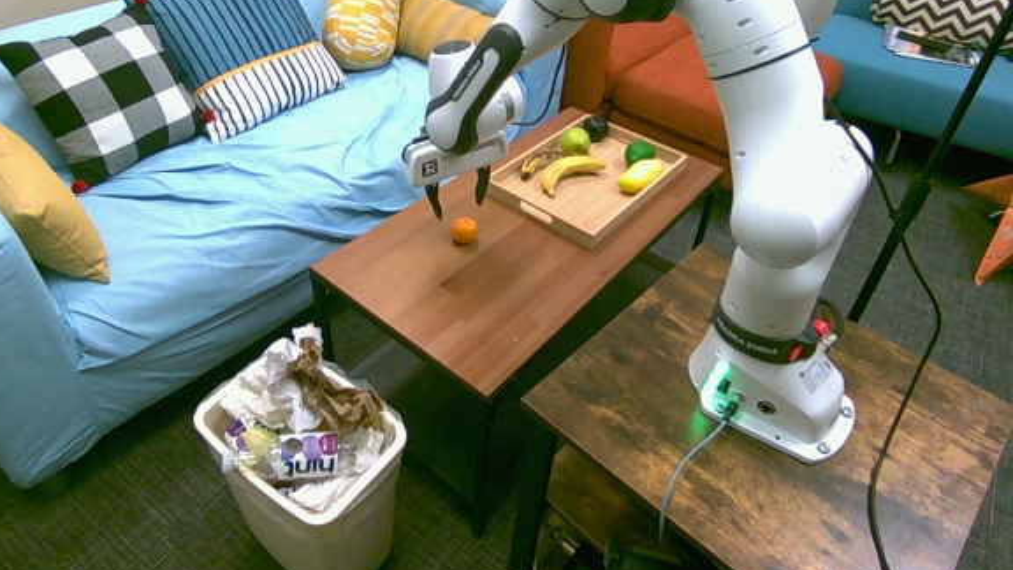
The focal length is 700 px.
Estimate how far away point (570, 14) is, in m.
0.92
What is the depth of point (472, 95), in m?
1.02
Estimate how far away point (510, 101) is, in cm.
112.6
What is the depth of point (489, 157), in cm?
131.1
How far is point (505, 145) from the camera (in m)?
1.31
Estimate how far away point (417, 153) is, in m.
1.24
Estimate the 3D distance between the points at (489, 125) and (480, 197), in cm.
28.9
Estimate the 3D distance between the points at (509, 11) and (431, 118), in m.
0.22
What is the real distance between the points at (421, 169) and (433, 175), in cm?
3.0
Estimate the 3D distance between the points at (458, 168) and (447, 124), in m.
0.23
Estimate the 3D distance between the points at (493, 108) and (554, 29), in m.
0.20
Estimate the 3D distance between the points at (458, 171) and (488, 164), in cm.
6.4
